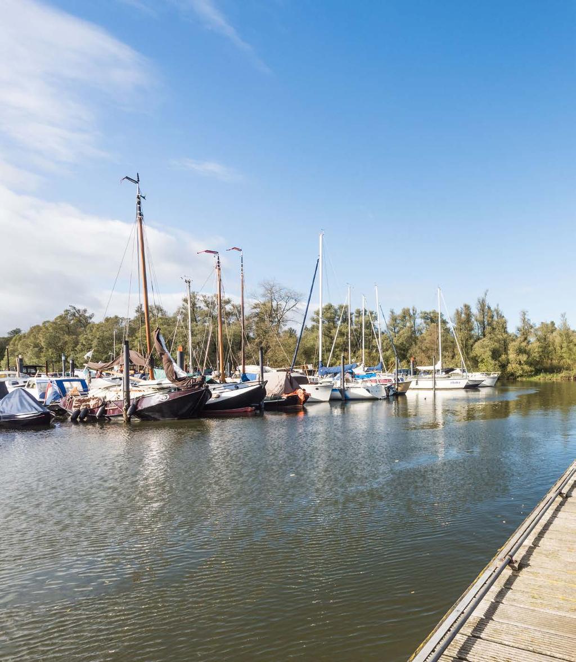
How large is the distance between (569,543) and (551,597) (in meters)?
1.96

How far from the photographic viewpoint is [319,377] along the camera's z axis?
45844 millimetres

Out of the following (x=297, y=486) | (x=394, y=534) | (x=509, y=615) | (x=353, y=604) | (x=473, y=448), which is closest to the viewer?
(x=509, y=615)

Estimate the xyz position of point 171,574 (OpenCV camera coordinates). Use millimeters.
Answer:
(-1970, 4112, 8148)

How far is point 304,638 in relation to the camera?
620 centimetres

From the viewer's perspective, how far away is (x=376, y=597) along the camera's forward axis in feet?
23.7

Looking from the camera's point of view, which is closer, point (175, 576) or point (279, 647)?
point (279, 647)

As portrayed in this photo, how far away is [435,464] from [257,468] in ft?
19.7

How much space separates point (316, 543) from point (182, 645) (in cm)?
370

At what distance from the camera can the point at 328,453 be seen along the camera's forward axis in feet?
61.7

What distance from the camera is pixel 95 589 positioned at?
25.2 ft

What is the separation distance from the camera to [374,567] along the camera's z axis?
27.0 ft

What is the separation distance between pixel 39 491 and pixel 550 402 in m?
38.8

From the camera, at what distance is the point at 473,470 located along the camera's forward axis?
50.4 feet

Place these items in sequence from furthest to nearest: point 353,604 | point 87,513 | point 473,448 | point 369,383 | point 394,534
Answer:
1. point 369,383
2. point 473,448
3. point 87,513
4. point 394,534
5. point 353,604

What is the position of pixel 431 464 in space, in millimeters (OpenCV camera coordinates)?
(4871, 4536, 16422)

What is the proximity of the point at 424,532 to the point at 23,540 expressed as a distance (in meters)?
8.19

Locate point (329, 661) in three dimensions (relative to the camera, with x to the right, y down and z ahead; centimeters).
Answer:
(50, 391, 571)

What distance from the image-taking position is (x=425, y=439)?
72.0 feet

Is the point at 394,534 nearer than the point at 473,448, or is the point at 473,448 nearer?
the point at 394,534

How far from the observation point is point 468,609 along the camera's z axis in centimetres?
516

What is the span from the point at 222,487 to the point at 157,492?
178 cm

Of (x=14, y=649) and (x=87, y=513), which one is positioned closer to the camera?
(x=14, y=649)
